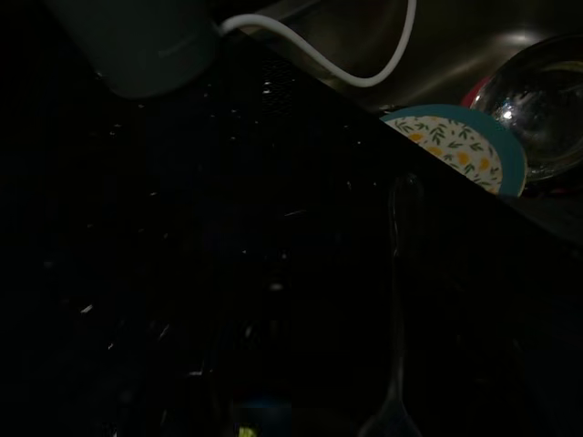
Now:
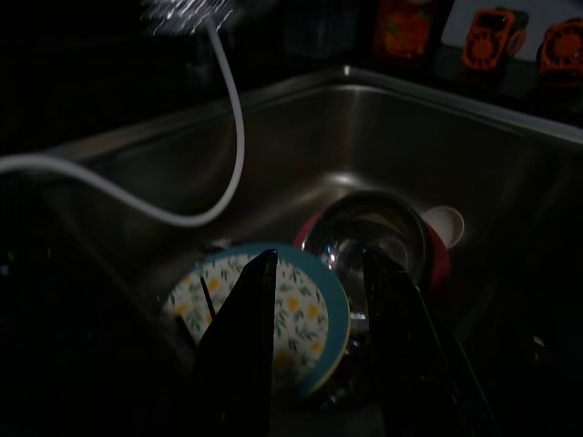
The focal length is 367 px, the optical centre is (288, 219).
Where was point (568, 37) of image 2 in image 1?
out of view
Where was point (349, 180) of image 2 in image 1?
[525, 38]
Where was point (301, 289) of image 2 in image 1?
[472, 145]
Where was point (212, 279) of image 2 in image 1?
hidden
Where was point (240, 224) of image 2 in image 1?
[403, 90]
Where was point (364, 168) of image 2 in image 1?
[547, 23]
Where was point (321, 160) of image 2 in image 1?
[492, 18]
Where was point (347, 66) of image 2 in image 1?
out of view
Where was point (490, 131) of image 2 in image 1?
out of view
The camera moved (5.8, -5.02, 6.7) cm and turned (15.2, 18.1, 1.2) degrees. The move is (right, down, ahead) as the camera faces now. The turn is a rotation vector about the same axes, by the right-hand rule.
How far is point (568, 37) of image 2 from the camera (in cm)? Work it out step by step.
Match in image 1: out of view, so can't triangulate
Estimated depth ≈ 51.8 cm
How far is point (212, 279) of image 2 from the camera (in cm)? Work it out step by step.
Match in image 1: hidden, so can't triangulate
Estimated depth ≈ 46.0 cm
